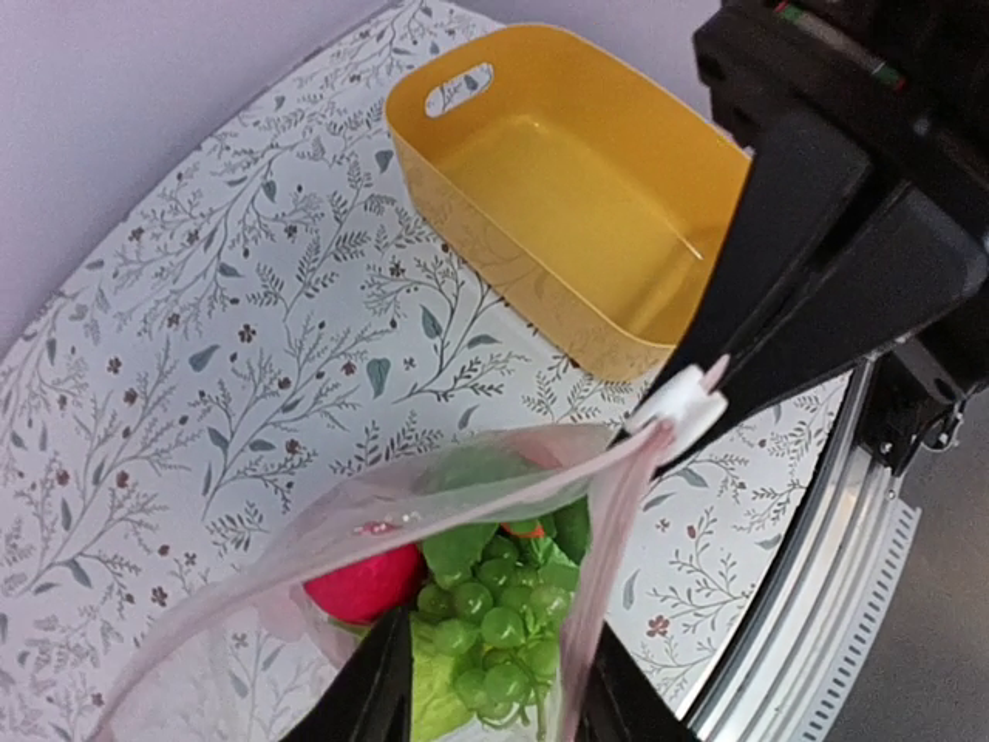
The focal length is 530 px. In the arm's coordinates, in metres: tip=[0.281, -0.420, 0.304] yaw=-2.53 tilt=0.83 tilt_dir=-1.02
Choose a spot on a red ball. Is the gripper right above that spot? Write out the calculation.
Red ball: at (362, 591)
Where the gripper would land: (466, 582)
Gap right in the picture ≈ -0.055 m
Gap up in the picture ≈ -0.002 m
Picture right, in the arm's axes = (cos(yaw), sin(yaw)) = (cos(-2.53), sin(-2.53)) = (-0.819, -0.574)
Picture up, in the arm's axes = (-sin(yaw), cos(yaw)) = (0.574, -0.819)
Move = gap right × picture right + gap up × picture up = -0.055 × (-0.819, -0.574) + (-0.002) × (0.574, -0.819) = (0.044, 0.033) m
Goal = tip + move = (0.281, -0.420) + (0.044, 0.033) = (0.325, -0.387) m
Distance to move = √(0.044² + 0.033²) = 0.055 m
Lined up (within 0.02 m)? 0.055 ≥ 0.02, so no
